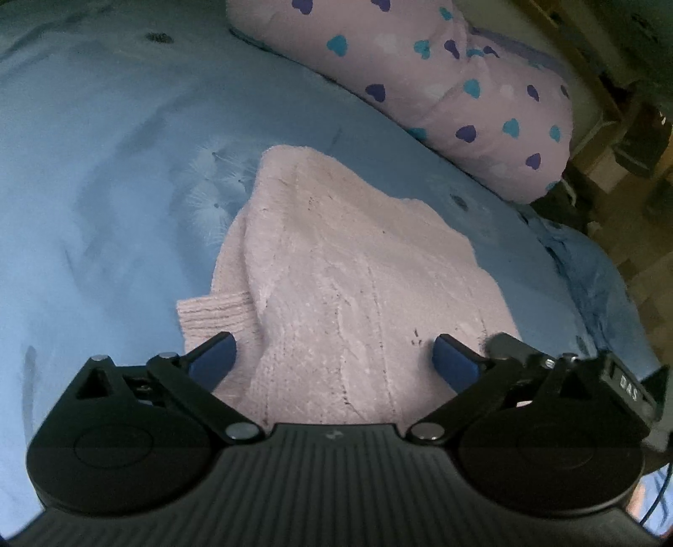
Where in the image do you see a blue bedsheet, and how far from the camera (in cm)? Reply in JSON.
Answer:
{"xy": [105, 189], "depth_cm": 17.4}

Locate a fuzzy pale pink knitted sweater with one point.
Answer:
[337,269]

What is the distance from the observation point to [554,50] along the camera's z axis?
851mm

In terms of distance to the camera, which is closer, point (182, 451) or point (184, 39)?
point (182, 451)

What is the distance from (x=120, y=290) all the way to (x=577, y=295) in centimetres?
88.9

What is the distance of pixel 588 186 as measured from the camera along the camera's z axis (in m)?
1.047

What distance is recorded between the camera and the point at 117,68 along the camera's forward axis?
26.0cm

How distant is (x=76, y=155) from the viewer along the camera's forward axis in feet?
0.564

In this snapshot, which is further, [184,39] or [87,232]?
[184,39]

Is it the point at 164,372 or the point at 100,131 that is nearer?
the point at 164,372

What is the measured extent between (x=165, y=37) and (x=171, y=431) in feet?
1.962

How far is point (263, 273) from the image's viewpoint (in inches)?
6.07

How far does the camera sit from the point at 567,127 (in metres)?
0.580

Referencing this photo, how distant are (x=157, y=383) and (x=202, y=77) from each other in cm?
40.8

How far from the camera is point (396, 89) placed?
21.61 inches

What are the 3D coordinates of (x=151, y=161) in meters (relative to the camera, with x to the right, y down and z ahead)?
(-0.148, -0.083, 0.211)

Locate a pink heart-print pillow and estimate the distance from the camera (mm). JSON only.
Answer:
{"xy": [442, 84], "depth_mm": 526}

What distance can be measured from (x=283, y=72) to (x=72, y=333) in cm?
54.2

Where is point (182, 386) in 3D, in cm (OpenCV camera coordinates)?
(-4.3, 3.4, 7.6)

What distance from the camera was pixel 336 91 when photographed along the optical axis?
1.810ft
